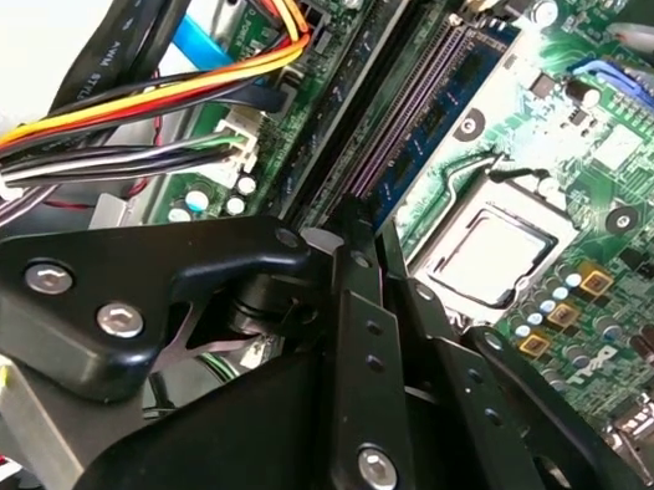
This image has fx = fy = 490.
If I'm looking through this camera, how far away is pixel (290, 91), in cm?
About 13.9 cm

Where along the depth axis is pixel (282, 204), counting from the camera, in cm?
About 15.3 cm

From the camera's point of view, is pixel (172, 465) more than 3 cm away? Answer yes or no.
Yes

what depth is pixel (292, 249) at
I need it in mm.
About 116 mm

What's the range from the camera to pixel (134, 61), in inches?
About 4.4 in

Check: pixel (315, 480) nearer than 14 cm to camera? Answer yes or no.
Yes

